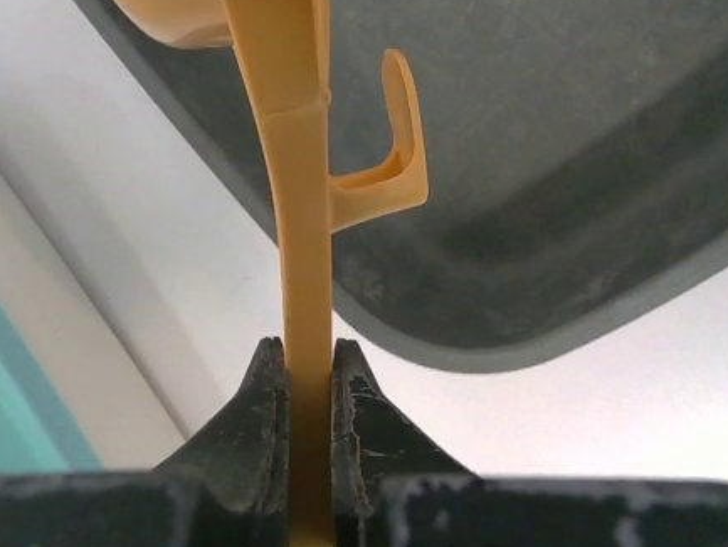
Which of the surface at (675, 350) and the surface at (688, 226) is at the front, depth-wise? surface at (688, 226)
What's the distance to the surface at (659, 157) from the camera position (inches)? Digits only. 9.1
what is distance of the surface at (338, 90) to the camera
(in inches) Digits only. 10.5
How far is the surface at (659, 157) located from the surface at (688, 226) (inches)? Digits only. 1.7
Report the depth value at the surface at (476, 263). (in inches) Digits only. 10.0
